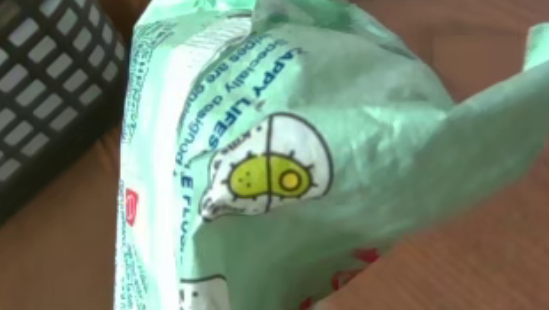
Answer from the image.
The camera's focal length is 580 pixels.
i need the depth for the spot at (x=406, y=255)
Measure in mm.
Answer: Its depth is about 373 millimeters.
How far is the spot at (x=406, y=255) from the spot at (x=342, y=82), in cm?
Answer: About 31.3 centimeters.
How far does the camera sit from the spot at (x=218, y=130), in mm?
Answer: Estimated at 71 millimeters.
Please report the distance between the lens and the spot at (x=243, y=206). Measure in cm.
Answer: It's roughly 6.8 centimeters from the lens.
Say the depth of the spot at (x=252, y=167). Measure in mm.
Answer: Its depth is about 67 millimeters.
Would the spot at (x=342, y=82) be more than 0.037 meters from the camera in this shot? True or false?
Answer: true
